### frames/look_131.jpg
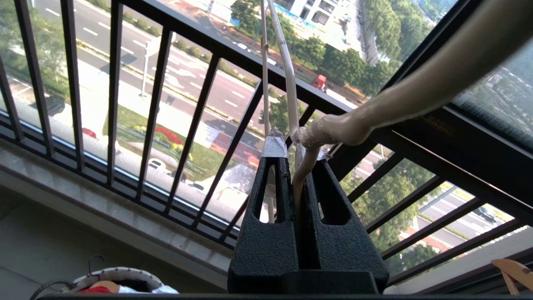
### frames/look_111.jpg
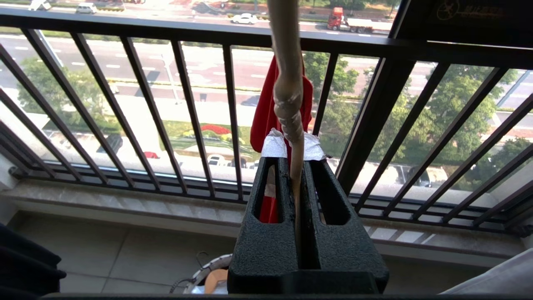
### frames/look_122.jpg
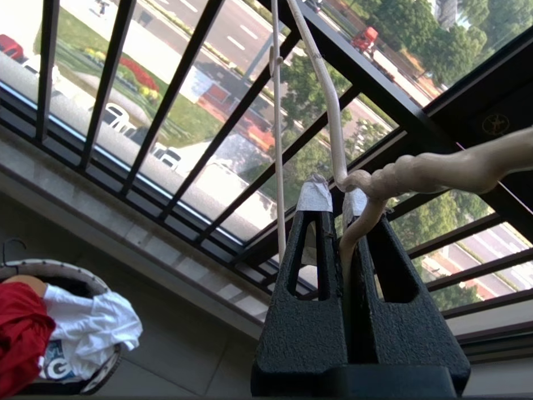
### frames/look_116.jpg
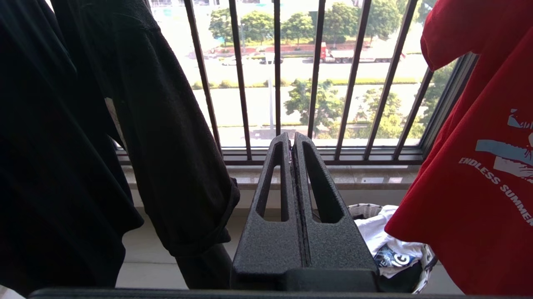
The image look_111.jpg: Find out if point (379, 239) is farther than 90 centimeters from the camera Yes
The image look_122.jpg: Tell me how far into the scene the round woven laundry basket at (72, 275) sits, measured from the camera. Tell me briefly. It's roughly 96.7 centimeters from the lens.
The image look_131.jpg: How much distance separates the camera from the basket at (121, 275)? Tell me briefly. About 89.5 centimeters from the camera.
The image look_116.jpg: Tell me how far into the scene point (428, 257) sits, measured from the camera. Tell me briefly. It's about 71.0 centimeters away.
